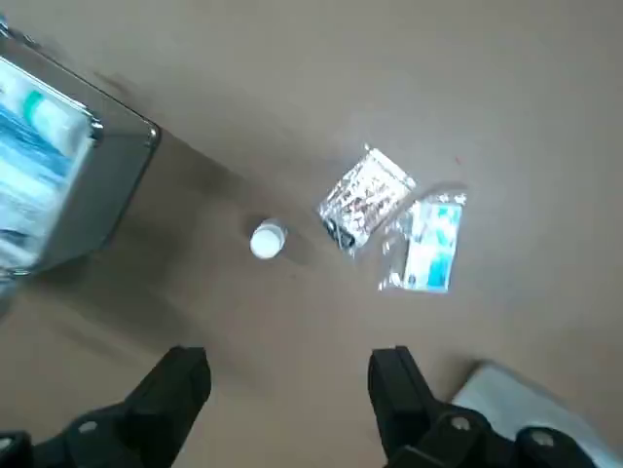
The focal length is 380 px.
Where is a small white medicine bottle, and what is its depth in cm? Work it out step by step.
Location: (268, 240)
Opposite edges: (256, 227), (279, 251)
Span in pixels = √((279 - 256)² + (251 - 227)²) = 33 px
Actual span ≈ 3.6 cm
Depth = focal length · actual span / span in pixels = 380 · 3.6 / 33 = 41.5 cm
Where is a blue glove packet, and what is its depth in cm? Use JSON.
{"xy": [426, 246], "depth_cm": 45.5}
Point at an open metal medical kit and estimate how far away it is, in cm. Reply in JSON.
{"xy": [49, 166], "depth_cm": 32.8}
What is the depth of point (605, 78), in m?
0.408
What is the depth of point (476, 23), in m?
0.402
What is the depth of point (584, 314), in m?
0.466
